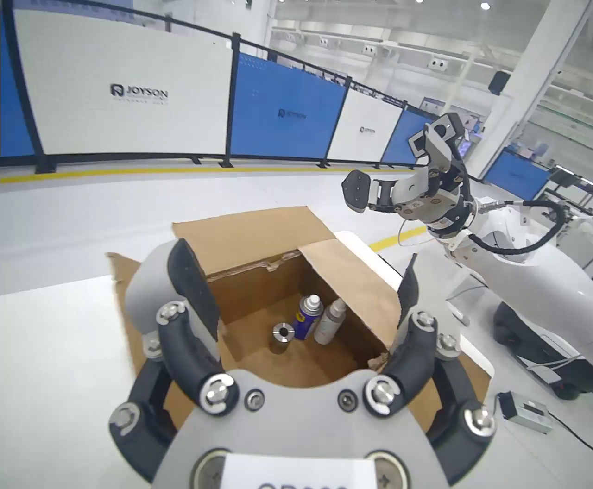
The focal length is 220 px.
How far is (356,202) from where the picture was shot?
311 mm

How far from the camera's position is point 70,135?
61.76 inches

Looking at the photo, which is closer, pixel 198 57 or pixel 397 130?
pixel 198 57

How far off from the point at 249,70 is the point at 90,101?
4.341 ft

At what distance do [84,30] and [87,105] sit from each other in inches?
19.18

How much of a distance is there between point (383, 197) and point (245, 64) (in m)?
2.376

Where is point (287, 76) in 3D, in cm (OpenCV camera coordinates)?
(-16.2, -174.4, 223.7)

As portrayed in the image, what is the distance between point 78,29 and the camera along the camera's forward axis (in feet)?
4.078

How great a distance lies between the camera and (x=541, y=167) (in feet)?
15.832

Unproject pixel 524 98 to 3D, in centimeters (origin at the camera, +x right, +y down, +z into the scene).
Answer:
(520.2, -342.9, 463.3)

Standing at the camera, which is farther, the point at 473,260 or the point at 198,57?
the point at 198,57

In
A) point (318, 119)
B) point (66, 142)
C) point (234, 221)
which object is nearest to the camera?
point (234, 221)

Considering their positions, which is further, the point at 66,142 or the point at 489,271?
the point at 66,142

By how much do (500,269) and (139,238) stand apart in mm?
1670

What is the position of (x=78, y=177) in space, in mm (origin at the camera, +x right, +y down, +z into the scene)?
(-1720, -514, 1593)

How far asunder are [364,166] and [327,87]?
1.622m

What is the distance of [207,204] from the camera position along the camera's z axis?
1.821m

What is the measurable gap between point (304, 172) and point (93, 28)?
227.2cm

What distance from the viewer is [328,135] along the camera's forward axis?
3.065 meters

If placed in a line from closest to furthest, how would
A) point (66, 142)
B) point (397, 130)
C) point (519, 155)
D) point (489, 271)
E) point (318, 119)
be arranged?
point (489, 271)
point (66, 142)
point (318, 119)
point (397, 130)
point (519, 155)

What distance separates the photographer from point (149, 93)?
1.709 meters

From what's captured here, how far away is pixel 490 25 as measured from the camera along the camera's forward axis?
473.8 centimetres

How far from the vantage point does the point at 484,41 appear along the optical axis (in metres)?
4.988
